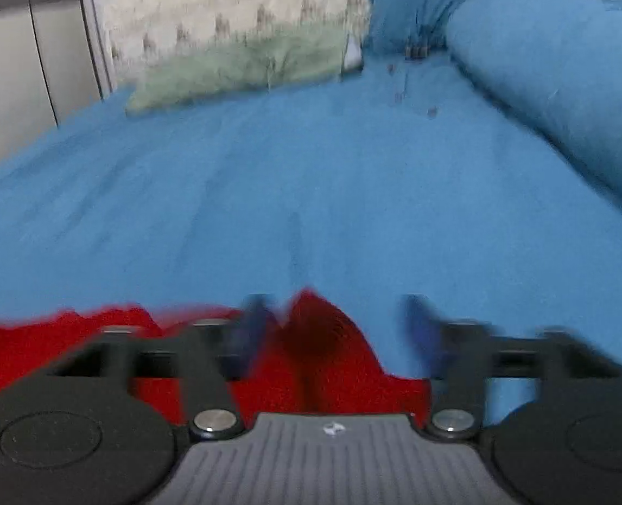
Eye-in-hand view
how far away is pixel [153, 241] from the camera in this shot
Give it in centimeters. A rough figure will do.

roughly 34 cm

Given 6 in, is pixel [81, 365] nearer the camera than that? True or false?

true

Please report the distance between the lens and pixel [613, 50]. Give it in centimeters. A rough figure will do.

roughly 23 cm

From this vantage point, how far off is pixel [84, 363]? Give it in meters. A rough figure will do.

roughly 0.08 m

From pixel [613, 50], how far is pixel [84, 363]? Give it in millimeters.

roughly 382 mm

